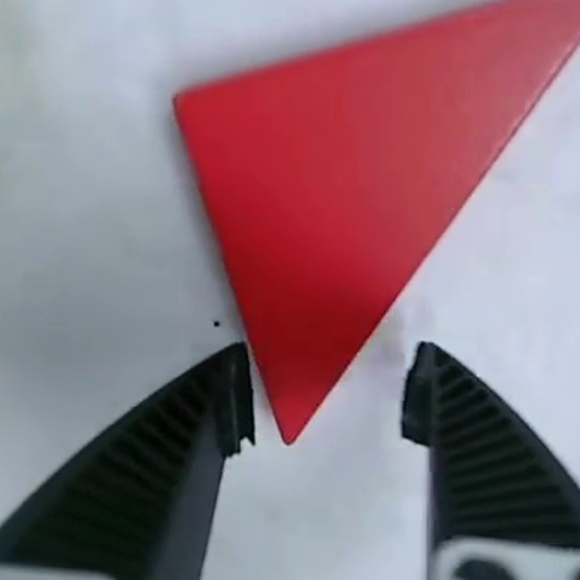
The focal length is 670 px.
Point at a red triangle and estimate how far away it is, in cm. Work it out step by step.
Pixel: (340, 157)
Edge pixels: (261, 69), (458, 210)
Size in the image = sqrt((458 - 261)^2 + (210 - 69)^2) = 242 px
Actual size ≈ 3.9 cm
Depth = focal length * actual size / size in the image = 670 * 3.9 / 242 = 10.8 cm
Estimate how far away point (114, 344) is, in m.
0.13
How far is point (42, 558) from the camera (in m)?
0.08
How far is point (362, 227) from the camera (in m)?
0.11
